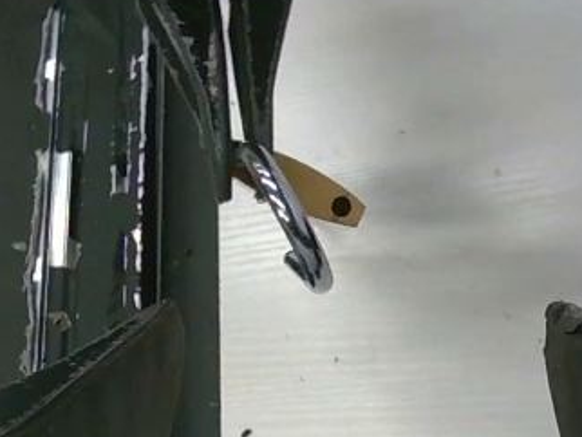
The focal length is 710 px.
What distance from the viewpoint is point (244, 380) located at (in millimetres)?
360

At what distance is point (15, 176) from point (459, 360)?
0.930ft

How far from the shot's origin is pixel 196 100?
0.222 meters

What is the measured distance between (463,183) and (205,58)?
0.182 meters

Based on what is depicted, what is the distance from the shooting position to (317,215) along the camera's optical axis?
0.249 m

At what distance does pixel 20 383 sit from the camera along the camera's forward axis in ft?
0.341

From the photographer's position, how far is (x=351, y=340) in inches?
13.61

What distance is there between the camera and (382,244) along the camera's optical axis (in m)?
0.353

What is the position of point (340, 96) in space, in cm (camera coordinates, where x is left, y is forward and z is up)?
(-2.7, 38.4, 6.6)

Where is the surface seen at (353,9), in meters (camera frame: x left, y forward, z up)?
(-0.035, 0.396, 0.116)

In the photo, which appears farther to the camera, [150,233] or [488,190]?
[150,233]

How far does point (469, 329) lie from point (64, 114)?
273mm

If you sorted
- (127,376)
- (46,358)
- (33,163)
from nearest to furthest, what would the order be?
(127,376), (46,358), (33,163)

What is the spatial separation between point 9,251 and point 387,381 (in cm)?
23.5

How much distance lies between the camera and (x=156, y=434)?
0.133 m

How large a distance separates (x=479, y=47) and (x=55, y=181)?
0.254 metres

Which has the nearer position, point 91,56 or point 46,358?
point 46,358

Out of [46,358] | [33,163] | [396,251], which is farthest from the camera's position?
[33,163]

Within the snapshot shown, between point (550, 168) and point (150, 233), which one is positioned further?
point (150, 233)

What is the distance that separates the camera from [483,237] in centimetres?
33.6

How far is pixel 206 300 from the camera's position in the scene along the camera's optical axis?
39.0cm

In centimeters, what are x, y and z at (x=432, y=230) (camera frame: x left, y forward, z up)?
(-7.1, 34.6, -0.6)
